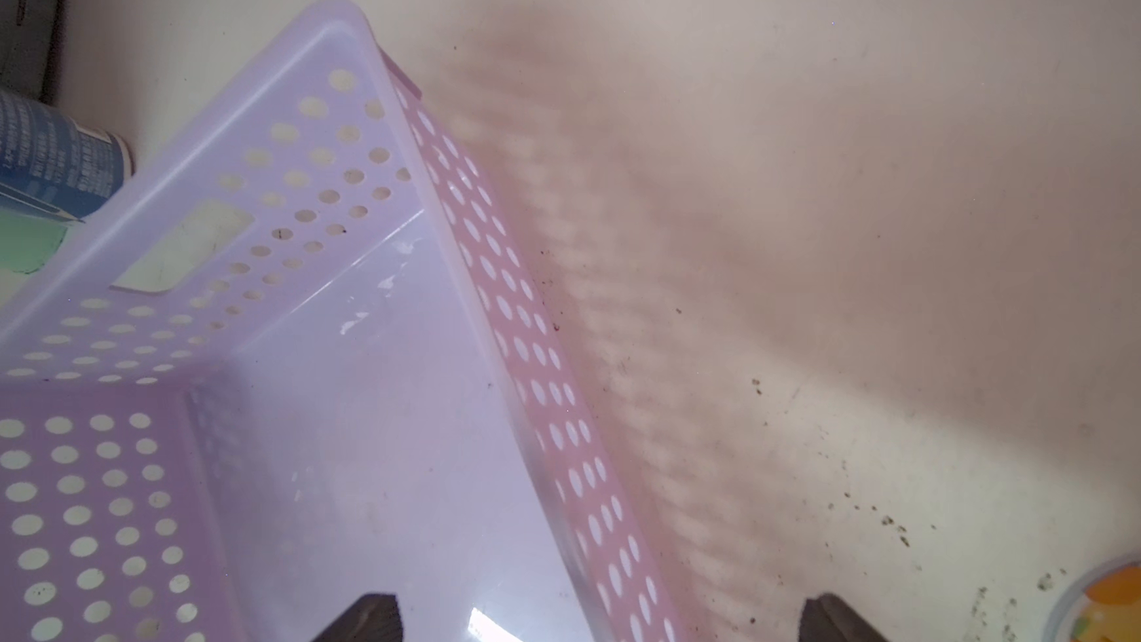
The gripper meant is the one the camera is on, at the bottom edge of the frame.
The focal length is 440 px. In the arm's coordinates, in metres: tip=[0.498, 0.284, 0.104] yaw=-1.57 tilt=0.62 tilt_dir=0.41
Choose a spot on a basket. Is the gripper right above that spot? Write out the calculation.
Basket: pixel (299, 424)
Spot straight below the gripper: (669, 523)
Error right in the picture ≈ -0.204 m
Error up in the picture ≈ 0.035 m
Picture right, in the arm's axes = (cos(yaw), sin(yaw)) = (cos(-1.57), sin(-1.57)) = (0.001, -1.000)
Picture up, in the arm's axes = (-sin(yaw), cos(yaw)) = (1.000, 0.001)
Move = error right × picture right + error up × picture up = -0.204 × (0.001, -1.000) + 0.035 × (1.000, 0.001) = (0.035, 0.204) m
New position = tip + move = (0.498, 0.284) + (0.035, 0.204) = (0.533, 0.488) m
Length of the move = √(0.035² + 0.204²) = 0.207 m
Lined up (within 0.02 m)? 0.207 ≥ 0.02, so no
